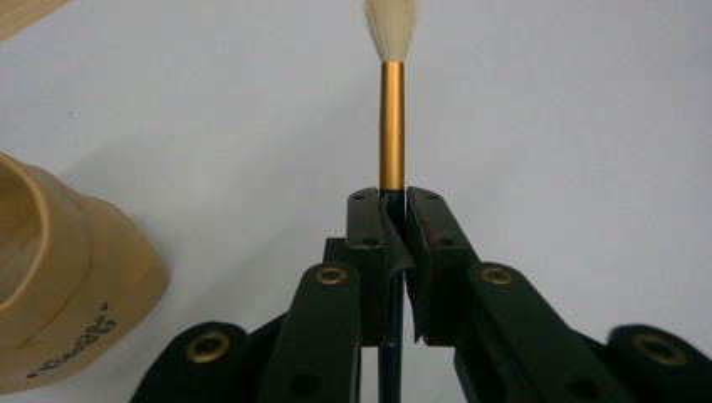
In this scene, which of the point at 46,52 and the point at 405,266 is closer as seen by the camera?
the point at 405,266

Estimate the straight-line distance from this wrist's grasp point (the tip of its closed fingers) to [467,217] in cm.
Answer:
9.3

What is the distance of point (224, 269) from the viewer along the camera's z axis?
181 mm

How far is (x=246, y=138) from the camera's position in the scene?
0.672ft

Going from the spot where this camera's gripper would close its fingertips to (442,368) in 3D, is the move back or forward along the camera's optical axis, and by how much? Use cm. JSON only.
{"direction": "forward", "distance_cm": 5.5}

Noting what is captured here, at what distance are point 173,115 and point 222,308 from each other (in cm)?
11.5

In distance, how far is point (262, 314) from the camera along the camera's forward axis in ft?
0.57

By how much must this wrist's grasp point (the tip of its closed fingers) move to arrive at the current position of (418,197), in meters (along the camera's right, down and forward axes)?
(0.007, -0.008, -0.010)

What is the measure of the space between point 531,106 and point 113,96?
24.7 centimetres

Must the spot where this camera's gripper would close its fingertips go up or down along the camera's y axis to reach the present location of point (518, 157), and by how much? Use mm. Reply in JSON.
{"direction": "up", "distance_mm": 31}

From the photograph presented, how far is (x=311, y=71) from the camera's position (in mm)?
220

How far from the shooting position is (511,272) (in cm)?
7.4

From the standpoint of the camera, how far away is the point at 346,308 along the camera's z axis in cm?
6.3

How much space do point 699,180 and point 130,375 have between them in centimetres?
30.8

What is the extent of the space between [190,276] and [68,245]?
6.8 cm

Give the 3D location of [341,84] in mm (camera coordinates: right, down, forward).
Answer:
(-8, -69, 217)

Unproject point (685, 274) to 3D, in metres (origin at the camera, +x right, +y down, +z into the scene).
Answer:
(0.168, 0.037, 0.182)

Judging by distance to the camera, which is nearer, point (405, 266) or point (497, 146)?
point (405, 266)

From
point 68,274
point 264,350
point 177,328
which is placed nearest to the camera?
point 264,350

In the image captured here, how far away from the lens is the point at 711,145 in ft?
0.67

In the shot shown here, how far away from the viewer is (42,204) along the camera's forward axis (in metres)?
0.11

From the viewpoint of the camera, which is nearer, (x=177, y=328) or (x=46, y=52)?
(x=177, y=328)

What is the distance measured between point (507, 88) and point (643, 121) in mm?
80

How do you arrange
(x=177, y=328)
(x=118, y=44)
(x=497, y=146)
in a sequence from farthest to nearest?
(x=118, y=44) → (x=497, y=146) → (x=177, y=328)

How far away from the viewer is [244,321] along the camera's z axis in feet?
0.57

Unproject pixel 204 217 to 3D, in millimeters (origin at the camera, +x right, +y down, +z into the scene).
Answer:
(-79, 9, 190)
